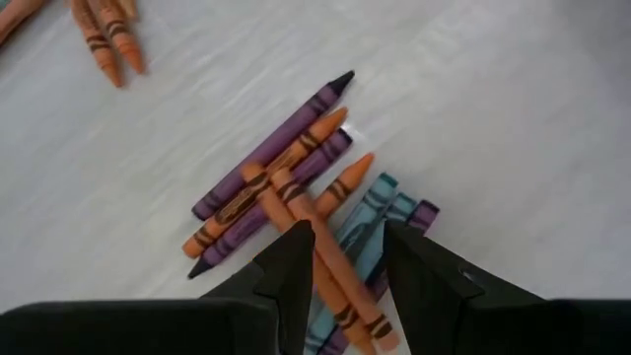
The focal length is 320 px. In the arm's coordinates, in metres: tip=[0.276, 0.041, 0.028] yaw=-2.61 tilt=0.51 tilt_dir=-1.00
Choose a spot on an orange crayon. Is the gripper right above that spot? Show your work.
Orange crayon: pixel (329, 265)
Going straight down, the gripper lands at: (344, 235)
Offset right in the image ~ -0.006 m
Offset up in the image ~ -0.012 m
Image right, in the arm's axes = (cos(yaw), sin(yaw)) = (cos(-2.61), sin(-2.61)) = (-0.862, -0.507)
Image up, in the arm's axes = (-sin(yaw), cos(yaw)) = (0.507, -0.862)
Move = offset right * image right + offset up * image up = -0.006 * (-0.862, -0.507) + (-0.012) * (0.507, -0.862) = (-0.001, 0.013) m
New position = tip + move = (0.276, 0.041) + (-0.001, 0.013) = (0.275, 0.054) m
Length of the move = sqrt((-0.001)**2 + 0.013**2) = 0.013 m
Lined up (within 0.02 m)? 0.013 < 0.02, so yes
